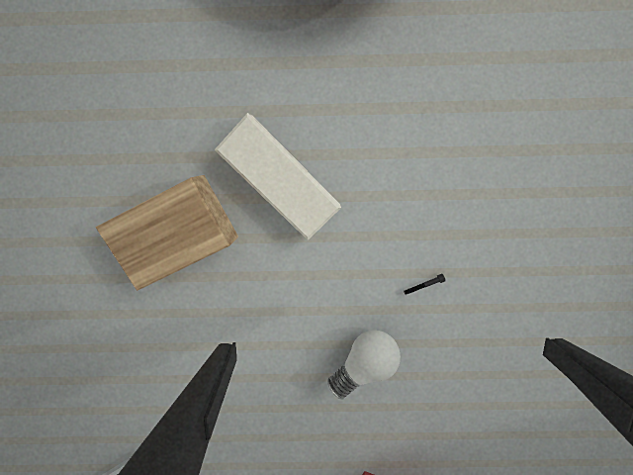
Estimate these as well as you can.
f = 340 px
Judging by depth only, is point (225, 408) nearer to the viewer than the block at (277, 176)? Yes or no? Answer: No.
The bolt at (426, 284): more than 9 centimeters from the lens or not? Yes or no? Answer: Yes.
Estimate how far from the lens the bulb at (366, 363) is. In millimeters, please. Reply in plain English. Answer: The range from the camera to the bulb at (366, 363) is 177 millimeters.
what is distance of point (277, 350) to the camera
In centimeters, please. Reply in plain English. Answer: From where the picture was taken, point (277, 350) is about 20.3 centimeters away.
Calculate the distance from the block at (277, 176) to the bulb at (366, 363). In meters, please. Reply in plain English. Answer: As the crow flies, the block at (277, 176) to the bulb at (366, 363) is 0.104 meters.
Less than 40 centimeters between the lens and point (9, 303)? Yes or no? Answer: Yes.
